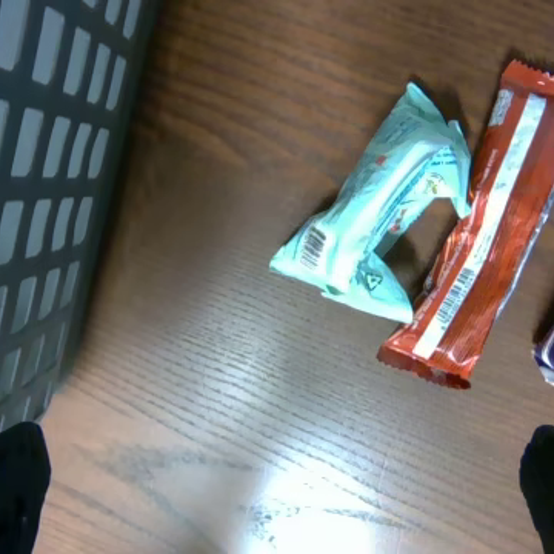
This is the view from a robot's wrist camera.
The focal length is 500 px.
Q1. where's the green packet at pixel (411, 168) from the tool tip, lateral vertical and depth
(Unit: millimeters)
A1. right: 63 millimetres, up: 14 millimetres, forward: 167 millimetres

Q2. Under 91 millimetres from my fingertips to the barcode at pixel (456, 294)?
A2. no

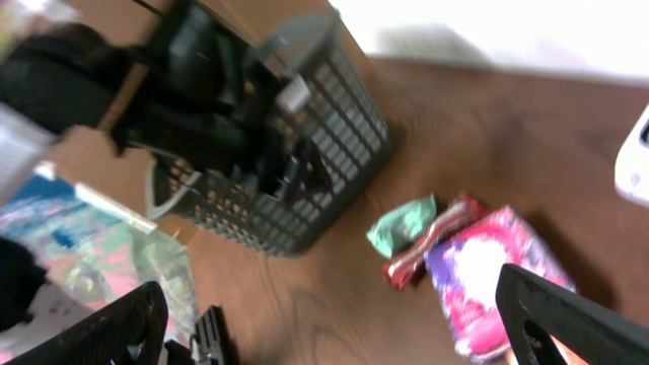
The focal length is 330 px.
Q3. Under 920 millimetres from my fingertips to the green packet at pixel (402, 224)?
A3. yes

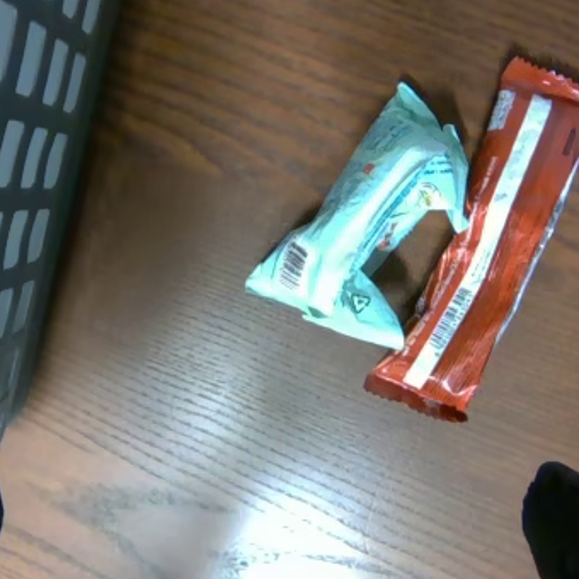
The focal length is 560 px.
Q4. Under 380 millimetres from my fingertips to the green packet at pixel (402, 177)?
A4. yes

